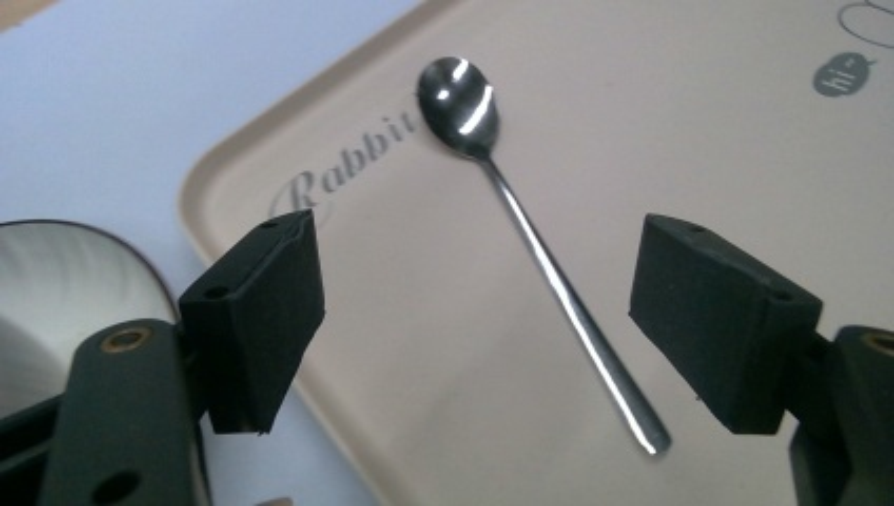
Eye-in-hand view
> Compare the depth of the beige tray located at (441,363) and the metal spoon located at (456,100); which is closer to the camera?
The beige tray
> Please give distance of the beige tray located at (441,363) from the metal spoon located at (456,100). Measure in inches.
4.7 inches
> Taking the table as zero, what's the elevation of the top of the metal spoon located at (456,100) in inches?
0.8 inches
